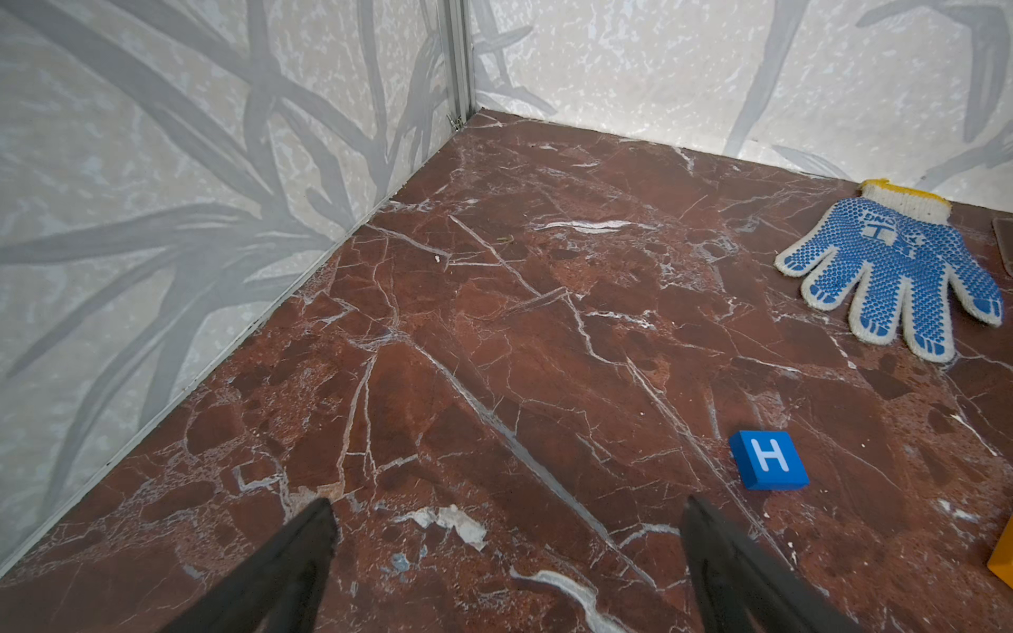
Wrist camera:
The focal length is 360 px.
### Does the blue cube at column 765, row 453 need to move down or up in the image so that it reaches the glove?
up

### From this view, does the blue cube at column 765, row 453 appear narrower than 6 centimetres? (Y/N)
Y

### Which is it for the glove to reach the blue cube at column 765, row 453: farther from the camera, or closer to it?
closer

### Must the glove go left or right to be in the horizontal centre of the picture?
left

